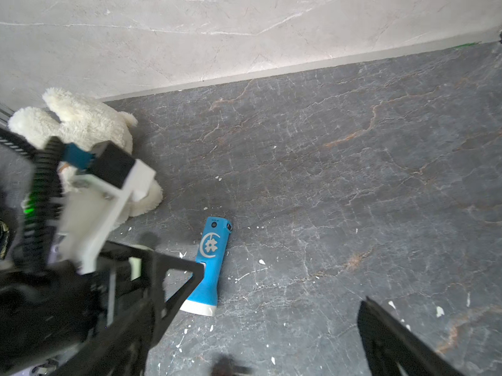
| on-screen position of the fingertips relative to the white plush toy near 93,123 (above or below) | below |
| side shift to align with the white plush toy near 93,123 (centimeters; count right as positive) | -27.5 |
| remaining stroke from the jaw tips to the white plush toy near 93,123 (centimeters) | 28.9 |
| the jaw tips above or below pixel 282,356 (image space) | above |
